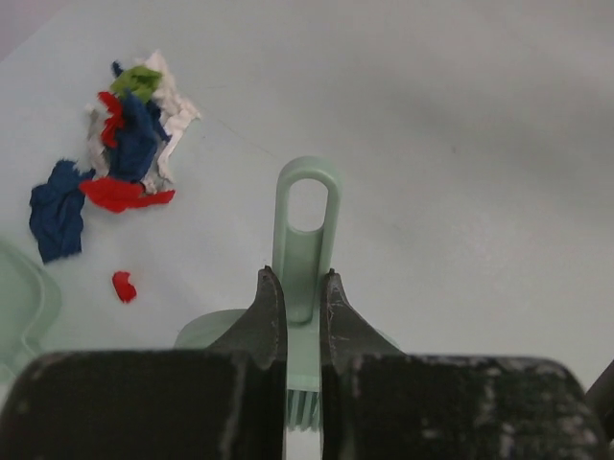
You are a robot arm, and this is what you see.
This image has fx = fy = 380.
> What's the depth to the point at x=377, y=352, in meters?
About 0.077 m.
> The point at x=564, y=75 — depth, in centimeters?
About 40.9 cm.
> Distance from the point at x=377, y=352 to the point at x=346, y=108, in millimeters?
About 370 mm.
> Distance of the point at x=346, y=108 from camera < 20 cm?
No.
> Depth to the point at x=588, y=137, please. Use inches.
About 15.6 in.
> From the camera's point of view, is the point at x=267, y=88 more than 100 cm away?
No.
